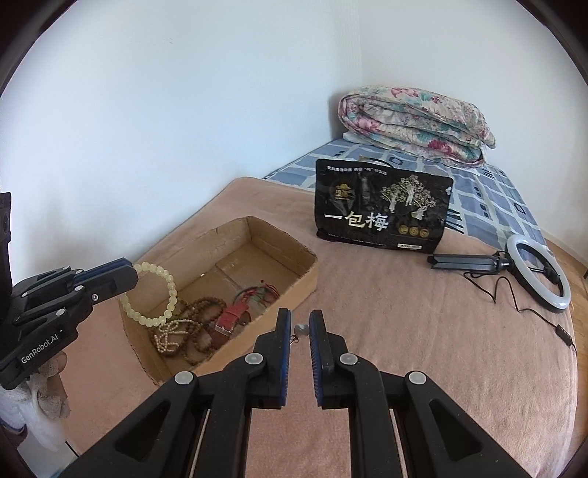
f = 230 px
Question: Given 87 cm, is pixel 192,212 nearer the camera than that? (Y/N)
Answer: Y.

Question: Estimate the camera's range to pixel 249,115.
Answer: The camera is 54.7 cm from pixel 249,115.

Question: Estimate the distance that separates pixel 249,115 and pixel 181,158.
Answer: Roughly 25.0 cm.

Question: Is pixel 369,384 more than 2.7 cm from where the picture was taken? (Y/N)
Answer: Y.

Question: Please tell me whether pixel 351,181 or pixel 309,443 is farther from the camera.
Answer: Pixel 351,181 lies farther out.

Question: Find the distance between pixel 181,158 and the camera.
Answer: About 43.1 cm from the camera.

Question: Say how far pixel 304,147 is from pixel 369,384.
Answer: Just about 91.8 cm.

